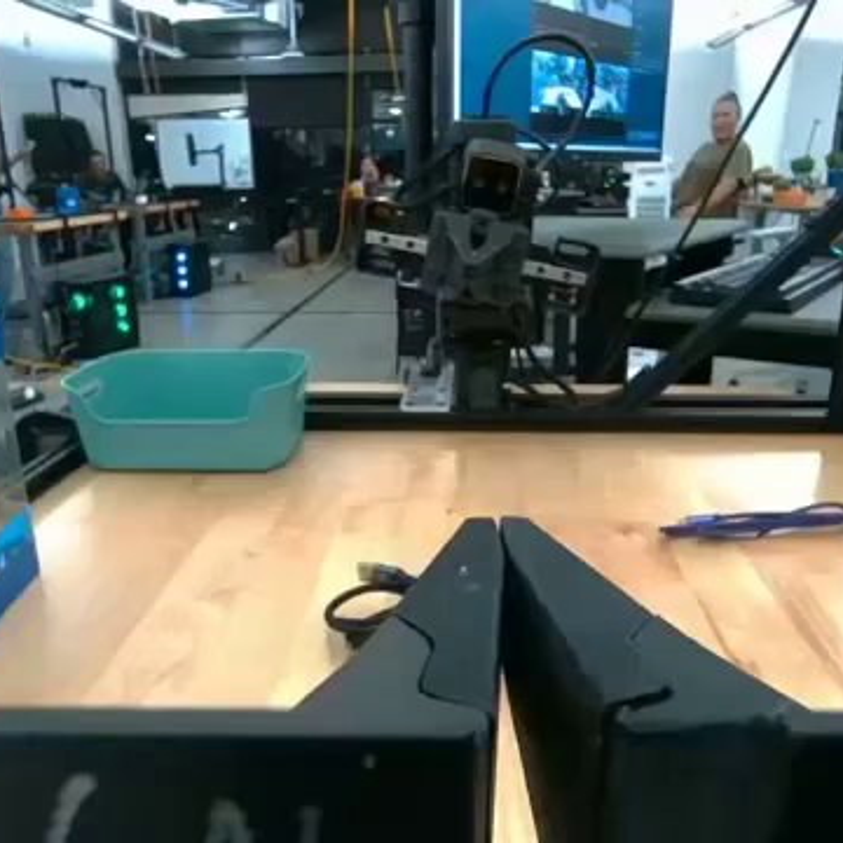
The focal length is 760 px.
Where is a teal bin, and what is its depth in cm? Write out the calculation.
Position in the image: (153, 429)
Opposite edges: (71, 409), (303, 409)
Span in the image = 303 - 71 = 232 px
Real span ≈ 19.3 cm
Depth = focal length * real span / span in the image = 760 * 19.3 / 232 = 63.2 cm
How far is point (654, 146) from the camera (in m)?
1.524
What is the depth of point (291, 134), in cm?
558.6
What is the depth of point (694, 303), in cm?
100.1
